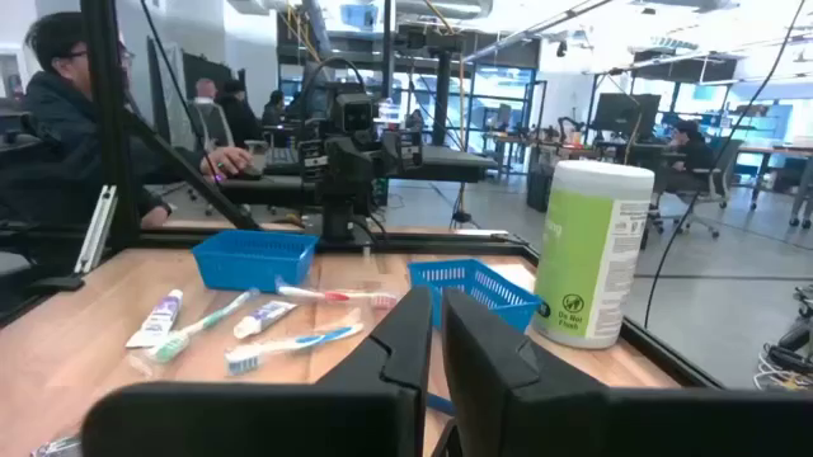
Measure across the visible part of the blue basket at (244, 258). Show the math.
True size ≈ 15.7 cm
Edge pixels: (194, 257), (311, 265)
Size in pixels = sqrt((311 - 194)^2 + (265 - 257)^2) = 117 px
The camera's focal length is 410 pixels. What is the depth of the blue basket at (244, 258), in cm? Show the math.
Depth = focal length * true size / size in pixels = 410 * 15.7 / 117 = 55.0 cm
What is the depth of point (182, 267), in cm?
63.4
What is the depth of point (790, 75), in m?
4.455
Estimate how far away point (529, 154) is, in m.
5.210
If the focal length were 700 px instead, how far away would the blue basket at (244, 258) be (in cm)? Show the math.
Depth = focal length * true size / size in pixels = 700 * 15.7 / 117 = 93.9 cm
